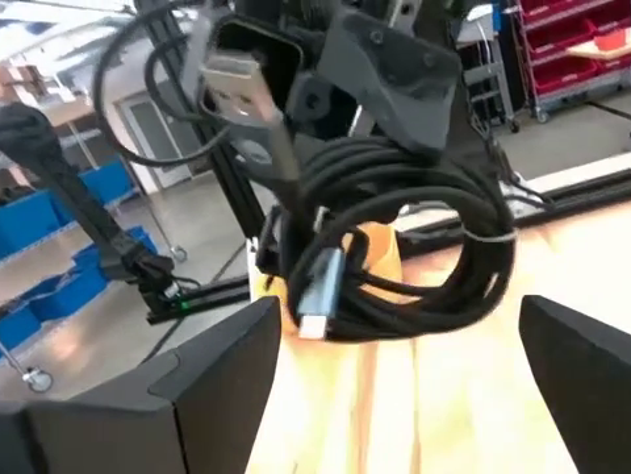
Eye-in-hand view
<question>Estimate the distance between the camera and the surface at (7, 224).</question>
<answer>2.74 m</answer>
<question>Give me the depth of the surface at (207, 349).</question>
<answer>0.08 m</answer>
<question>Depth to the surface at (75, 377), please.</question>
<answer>2.68 m</answer>
